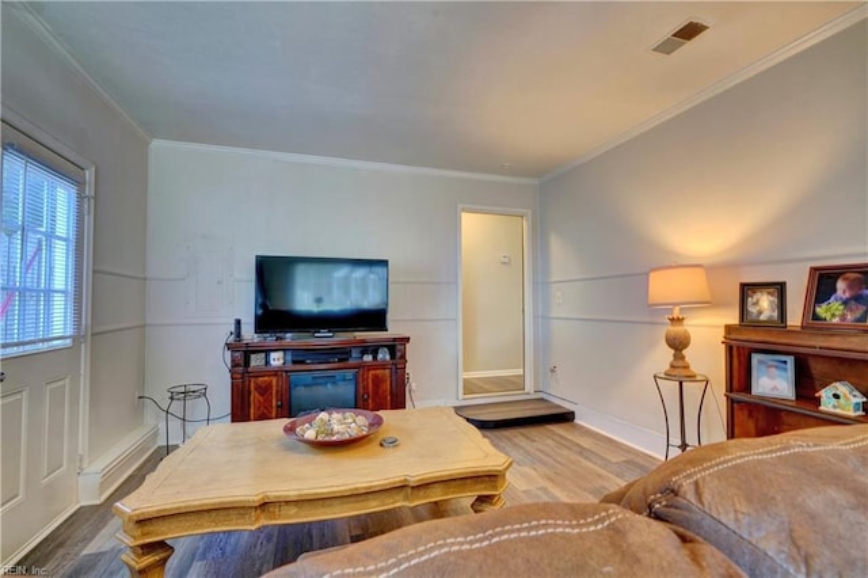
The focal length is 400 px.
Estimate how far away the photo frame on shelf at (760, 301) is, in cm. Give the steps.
Endpoints: (739, 303), (786, 303)
True size ≈ 26.4 cm
Apparent size = 786 − 739 = 47 px
Distance from the camera = focal length × true size ÷ apparent size = 400 × 26.4 ÷ 47 = 224.7 cm
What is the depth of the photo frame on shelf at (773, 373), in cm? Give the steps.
Endpoints: (773, 353), (773, 398)
True size ≈ 23.8 cm
Apparent size = 398 − 353 = 45 px
Distance from the camera = focal length × true size ÷ apparent size = 400 × 23.8 ÷ 45 = 211.6 cm
